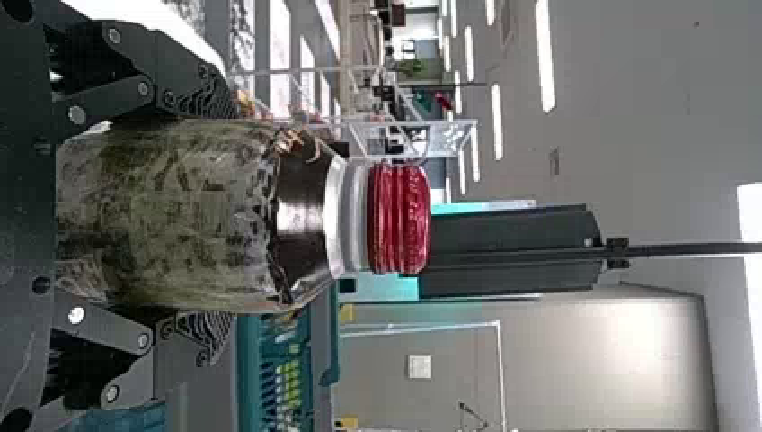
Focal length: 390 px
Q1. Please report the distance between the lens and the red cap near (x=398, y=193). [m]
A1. 0.136 m

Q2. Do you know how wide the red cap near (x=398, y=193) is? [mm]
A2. 22 mm

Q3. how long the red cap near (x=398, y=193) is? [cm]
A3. 3.8 cm

